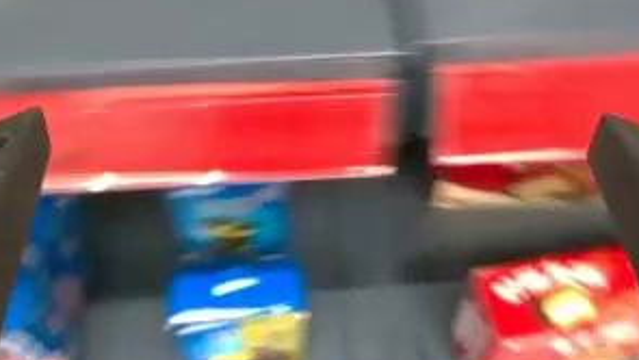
Estimate how far from the lens the shelf lip near (232, 122) is. I need it in centimeters. No need to be exact. The camera is 26 centimeters from the shelf lip near (232, 122).
Checking: how far is the surface at (507, 3) from my camera right now (centimeters)? No need to be exact. 27 centimeters.
The surface at (263, 7) — depth (centimeters)? No need to be exact. Roughly 28 centimeters.
Is the surface at (464, 278) out past 100 centimeters from the camera? No.
Which is farther away in this picture, the surface at (141, 265) or the surface at (271, 159)? The surface at (141, 265) sits farther back.
Distance of the surface at (66, 350) from camera < 130 centimeters? Yes.
